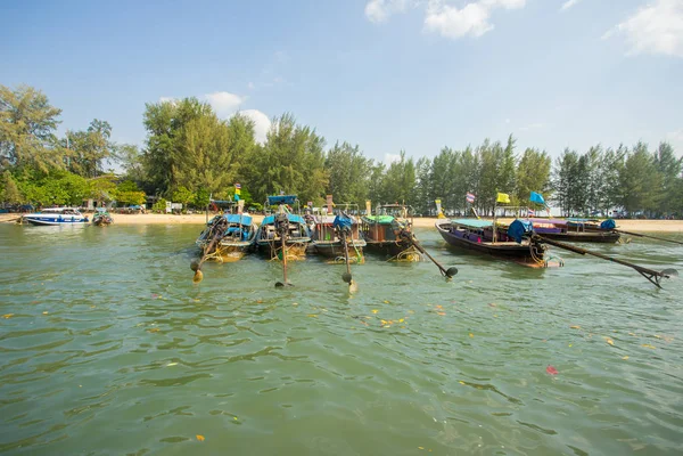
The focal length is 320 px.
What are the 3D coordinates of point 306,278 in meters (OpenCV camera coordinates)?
(-1.25, 1.83, 11.45)

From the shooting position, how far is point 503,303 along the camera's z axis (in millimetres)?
8781

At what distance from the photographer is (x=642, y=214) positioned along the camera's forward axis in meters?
56.7

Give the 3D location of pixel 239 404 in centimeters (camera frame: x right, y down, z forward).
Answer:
(-127, 219, 395)

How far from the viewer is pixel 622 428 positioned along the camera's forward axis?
3748 mm

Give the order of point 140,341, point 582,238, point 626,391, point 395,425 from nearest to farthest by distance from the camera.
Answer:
point 395,425 → point 626,391 → point 140,341 → point 582,238

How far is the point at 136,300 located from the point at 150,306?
0.83m

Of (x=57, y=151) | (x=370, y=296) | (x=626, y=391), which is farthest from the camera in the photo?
(x=57, y=151)

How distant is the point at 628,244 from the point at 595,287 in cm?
2280

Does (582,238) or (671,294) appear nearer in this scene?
(671,294)

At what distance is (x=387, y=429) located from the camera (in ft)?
11.7

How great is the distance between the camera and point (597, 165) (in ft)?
180

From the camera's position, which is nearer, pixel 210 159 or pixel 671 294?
pixel 671 294

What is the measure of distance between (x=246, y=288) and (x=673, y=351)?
9.88m

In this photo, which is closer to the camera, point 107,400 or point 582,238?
point 107,400

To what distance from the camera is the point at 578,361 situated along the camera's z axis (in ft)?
17.7

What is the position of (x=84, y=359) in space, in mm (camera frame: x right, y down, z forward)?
(-4081, 2090, 5039)

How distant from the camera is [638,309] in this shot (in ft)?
27.9

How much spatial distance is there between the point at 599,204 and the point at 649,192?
648 centimetres

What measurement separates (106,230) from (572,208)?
69.1 meters

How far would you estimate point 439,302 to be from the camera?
8703 millimetres

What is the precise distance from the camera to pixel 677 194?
5153 cm

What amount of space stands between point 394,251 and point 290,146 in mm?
42623
